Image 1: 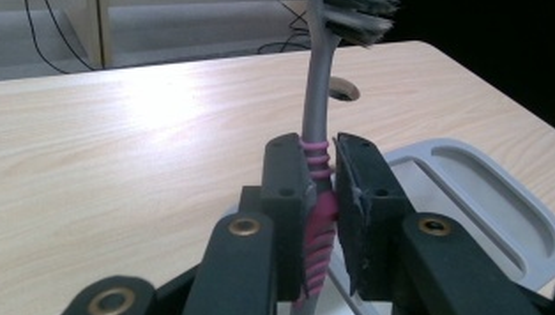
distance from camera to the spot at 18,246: 23 centimetres
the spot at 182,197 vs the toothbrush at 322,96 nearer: the toothbrush at 322,96
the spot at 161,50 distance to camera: 158 centimetres
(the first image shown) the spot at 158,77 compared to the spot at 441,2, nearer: the spot at 158,77
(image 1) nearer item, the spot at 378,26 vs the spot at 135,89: the spot at 378,26
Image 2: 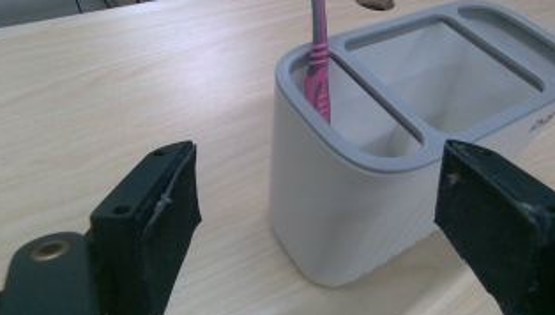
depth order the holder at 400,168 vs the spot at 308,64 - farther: the spot at 308,64
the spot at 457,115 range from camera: 26 centimetres
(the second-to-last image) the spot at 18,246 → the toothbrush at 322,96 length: 22 centimetres
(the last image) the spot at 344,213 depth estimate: 16 centimetres
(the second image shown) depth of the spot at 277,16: 40 centimetres
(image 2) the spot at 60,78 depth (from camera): 31 centimetres
